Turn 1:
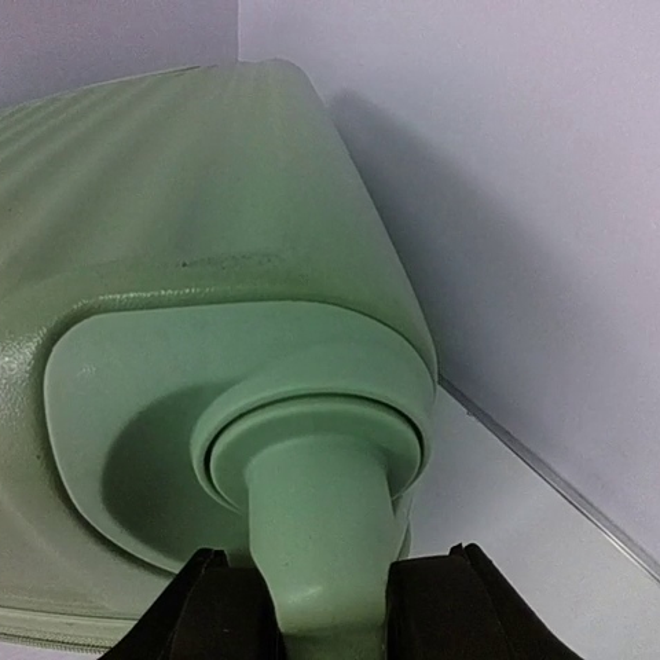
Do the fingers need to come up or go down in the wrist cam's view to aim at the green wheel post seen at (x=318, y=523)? up
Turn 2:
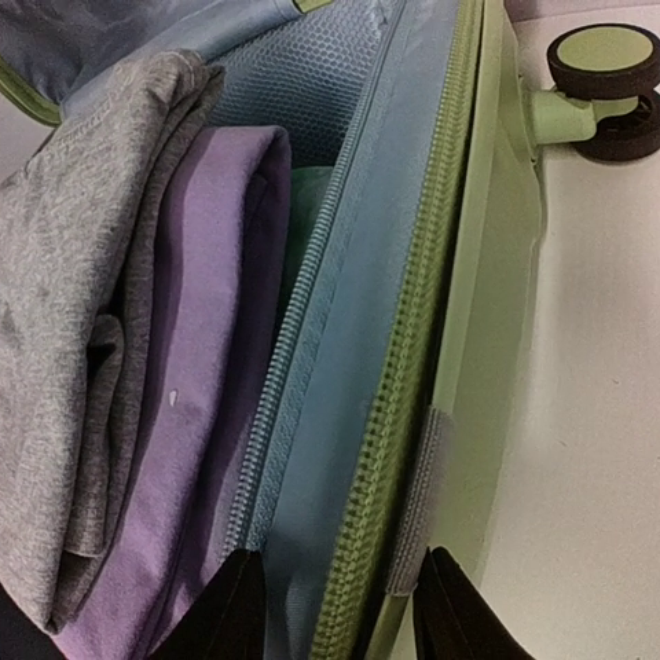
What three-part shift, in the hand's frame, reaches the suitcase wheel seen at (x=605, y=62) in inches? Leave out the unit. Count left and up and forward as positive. [-4.5, +4.7, +5.1]
